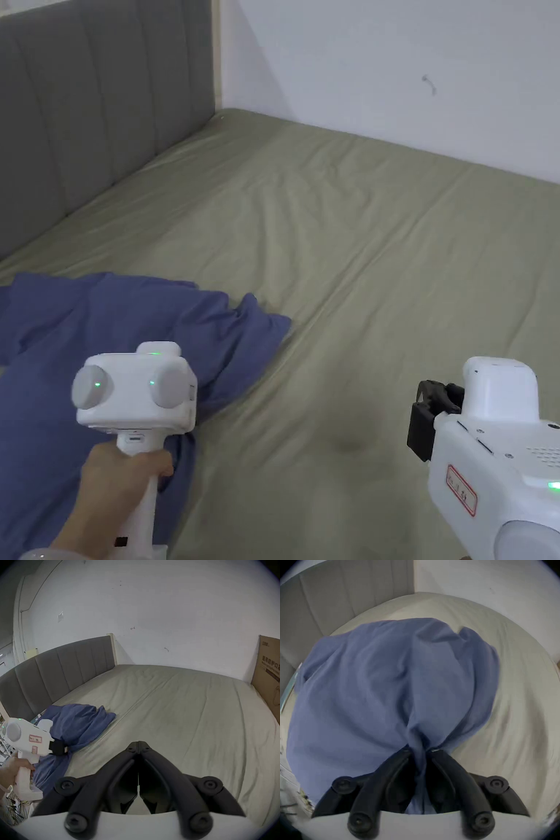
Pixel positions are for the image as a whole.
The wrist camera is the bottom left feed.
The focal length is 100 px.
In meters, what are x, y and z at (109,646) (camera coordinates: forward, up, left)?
(0.961, 0.568, 0.321)

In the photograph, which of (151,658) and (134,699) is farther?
(151,658)

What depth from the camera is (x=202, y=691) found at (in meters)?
0.53

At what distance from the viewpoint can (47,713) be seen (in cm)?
42.9

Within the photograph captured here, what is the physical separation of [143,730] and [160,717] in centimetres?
9.1

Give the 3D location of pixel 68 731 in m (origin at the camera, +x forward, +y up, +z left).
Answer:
(0.301, -0.115, 0.255)

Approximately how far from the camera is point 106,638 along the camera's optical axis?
2.981ft

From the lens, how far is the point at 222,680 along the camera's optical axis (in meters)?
0.65

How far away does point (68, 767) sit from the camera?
0.23m

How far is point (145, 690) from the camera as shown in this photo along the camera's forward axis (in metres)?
0.58

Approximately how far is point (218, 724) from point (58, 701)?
89.8 cm

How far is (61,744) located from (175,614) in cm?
111.0

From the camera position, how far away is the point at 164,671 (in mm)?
810

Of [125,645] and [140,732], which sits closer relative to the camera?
[140,732]

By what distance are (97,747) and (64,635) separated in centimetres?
193.1

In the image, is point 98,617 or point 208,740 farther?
point 98,617

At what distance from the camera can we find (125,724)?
1.237ft

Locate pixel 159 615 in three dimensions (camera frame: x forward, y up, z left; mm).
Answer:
(711, 747, -174)

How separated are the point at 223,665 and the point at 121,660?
107.1 cm

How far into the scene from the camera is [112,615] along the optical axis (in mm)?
840

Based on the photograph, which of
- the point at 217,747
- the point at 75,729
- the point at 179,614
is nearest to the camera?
the point at 217,747

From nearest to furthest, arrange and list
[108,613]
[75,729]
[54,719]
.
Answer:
[75,729] → [54,719] → [108,613]

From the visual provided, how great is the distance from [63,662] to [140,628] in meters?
0.74
